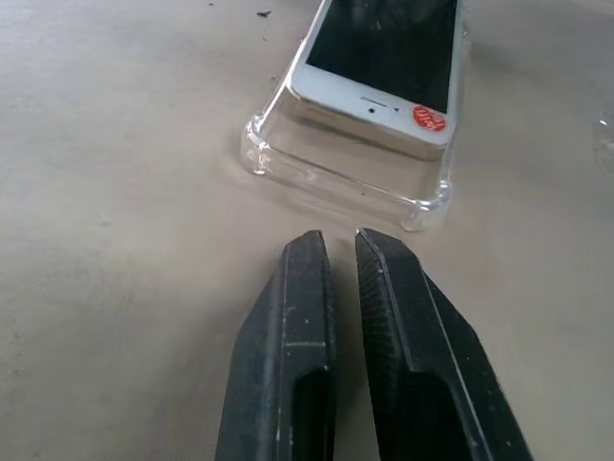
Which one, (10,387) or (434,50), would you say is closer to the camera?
(10,387)

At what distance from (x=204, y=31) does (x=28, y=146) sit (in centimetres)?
6.8

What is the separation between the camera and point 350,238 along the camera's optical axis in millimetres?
133

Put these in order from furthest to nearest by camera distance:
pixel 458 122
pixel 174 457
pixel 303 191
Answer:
pixel 458 122 > pixel 303 191 > pixel 174 457

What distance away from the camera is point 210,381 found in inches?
3.31

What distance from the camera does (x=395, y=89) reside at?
13.2cm

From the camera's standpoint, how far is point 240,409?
68mm

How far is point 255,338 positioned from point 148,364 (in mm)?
23

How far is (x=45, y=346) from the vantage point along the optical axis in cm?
8.1

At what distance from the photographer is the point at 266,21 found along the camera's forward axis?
160 millimetres

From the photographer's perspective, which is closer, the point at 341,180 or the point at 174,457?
the point at 174,457

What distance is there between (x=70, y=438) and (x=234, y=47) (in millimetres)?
125

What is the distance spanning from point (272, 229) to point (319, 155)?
0.026 meters

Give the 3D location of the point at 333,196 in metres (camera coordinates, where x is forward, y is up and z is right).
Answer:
(0.120, 0.010, 0.008)

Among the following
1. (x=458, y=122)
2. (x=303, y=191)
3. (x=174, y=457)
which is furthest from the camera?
(x=458, y=122)

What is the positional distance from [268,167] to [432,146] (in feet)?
0.159

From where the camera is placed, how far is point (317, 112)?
0.397ft

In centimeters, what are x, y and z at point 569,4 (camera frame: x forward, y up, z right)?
(23.0, 12.6, 14.6)

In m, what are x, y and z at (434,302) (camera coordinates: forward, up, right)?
(0.071, -0.012, 0.022)

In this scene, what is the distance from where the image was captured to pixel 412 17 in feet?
0.507

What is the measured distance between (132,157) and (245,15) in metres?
0.076

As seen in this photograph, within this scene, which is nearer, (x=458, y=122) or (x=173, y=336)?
(x=173, y=336)

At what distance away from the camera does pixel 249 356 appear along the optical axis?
77 mm
